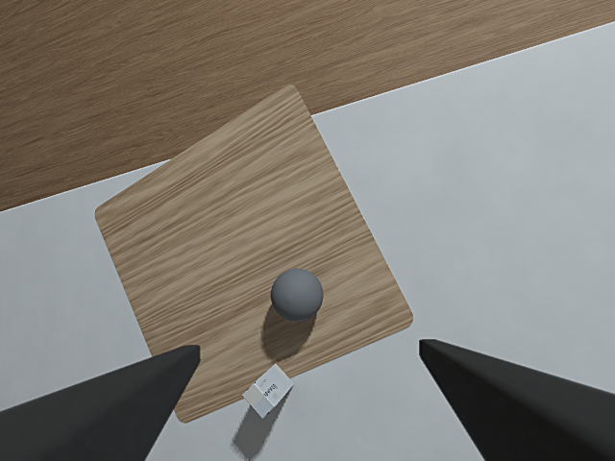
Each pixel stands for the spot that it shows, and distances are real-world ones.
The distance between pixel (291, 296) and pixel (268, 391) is 9.2cm.
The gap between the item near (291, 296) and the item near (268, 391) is 5.7cm.
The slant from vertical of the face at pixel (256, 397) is 90 deg.
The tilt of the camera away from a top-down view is 16 deg.
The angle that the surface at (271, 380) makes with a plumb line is 0 deg.
